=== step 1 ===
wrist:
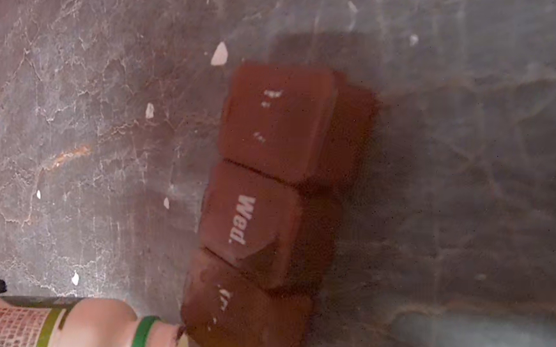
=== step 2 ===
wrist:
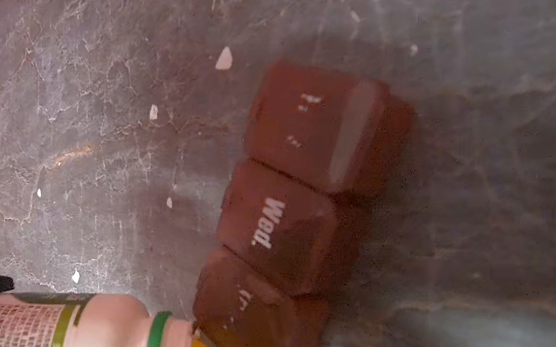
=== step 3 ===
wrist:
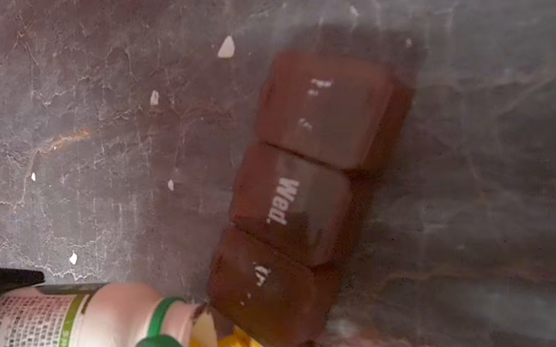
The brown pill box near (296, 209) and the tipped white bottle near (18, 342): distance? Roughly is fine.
10 centimeters

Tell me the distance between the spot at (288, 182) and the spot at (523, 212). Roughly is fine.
6 centimeters

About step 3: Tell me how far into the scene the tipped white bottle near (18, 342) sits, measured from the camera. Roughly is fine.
12 centimeters

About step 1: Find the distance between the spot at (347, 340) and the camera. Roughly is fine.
13 centimeters

